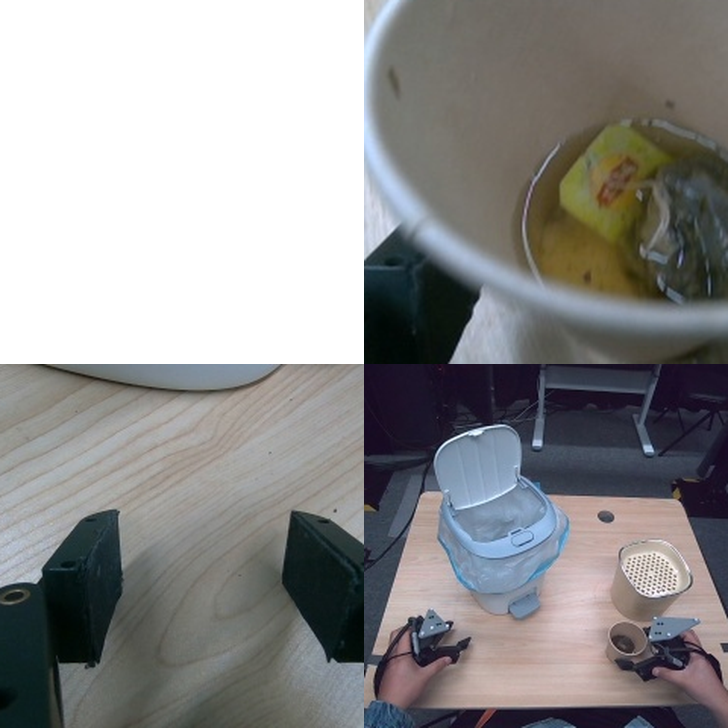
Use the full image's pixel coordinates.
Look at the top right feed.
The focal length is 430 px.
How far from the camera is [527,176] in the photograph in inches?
4.09

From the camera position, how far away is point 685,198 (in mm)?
94

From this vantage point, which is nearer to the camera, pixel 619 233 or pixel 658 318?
pixel 658 318

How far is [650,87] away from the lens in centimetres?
10.1

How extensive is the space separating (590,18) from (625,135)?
0.031 metres

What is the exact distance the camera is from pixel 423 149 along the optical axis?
2.58 inches

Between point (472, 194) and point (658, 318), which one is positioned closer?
point (658, 318)

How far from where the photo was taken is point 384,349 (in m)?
0.070

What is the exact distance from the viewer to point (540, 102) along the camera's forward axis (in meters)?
0.097

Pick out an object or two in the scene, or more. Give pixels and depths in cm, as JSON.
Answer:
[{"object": "used tea bag", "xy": [701, 233], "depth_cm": 8.9}, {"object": "paper cup", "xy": [662, 135], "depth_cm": 10.6}]

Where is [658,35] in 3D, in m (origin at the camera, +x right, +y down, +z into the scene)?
(0.025, -0.032, 0.090)

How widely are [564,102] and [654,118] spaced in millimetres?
24

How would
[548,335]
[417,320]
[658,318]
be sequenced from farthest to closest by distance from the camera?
1. [548,335]
2. [417,320]
3. [658,318]

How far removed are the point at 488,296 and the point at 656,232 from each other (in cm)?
5.6

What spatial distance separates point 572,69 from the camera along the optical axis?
9.6 cm

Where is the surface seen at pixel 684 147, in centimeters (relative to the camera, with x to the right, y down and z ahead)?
(3.4, -0.9, 10.2)

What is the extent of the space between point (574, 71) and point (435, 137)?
40mm

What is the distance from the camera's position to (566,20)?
87 millimetres
